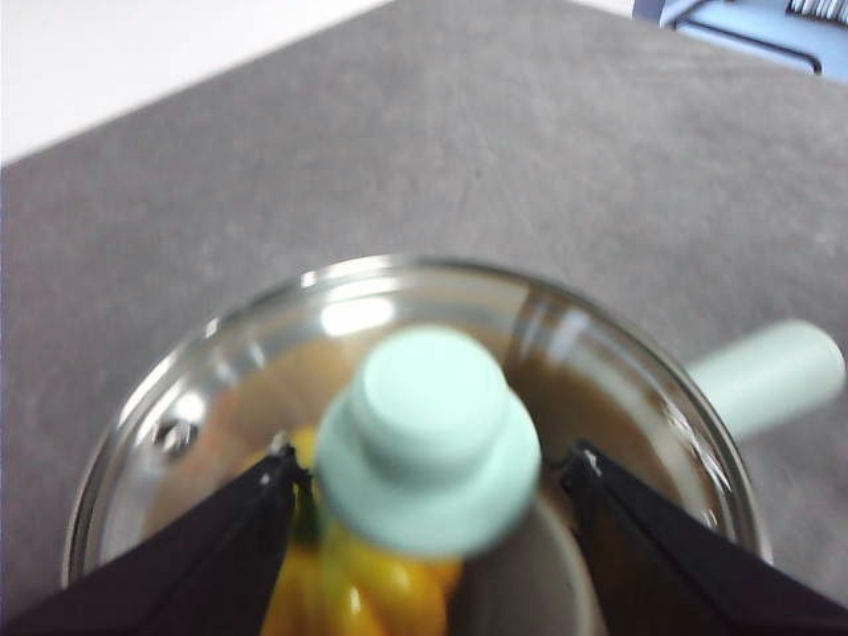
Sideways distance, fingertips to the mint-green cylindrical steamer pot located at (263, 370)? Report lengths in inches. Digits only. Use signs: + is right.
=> -2.0
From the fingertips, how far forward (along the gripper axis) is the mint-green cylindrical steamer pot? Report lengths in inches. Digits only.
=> 2.2
